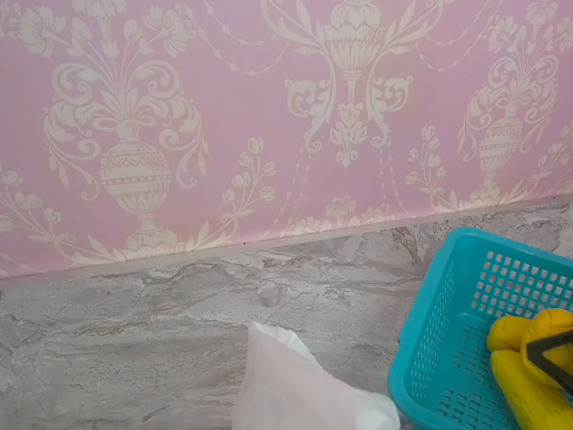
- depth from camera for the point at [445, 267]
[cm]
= 46.8
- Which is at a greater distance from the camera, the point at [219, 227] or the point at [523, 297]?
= point at [219, 227]
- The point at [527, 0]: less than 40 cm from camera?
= nope
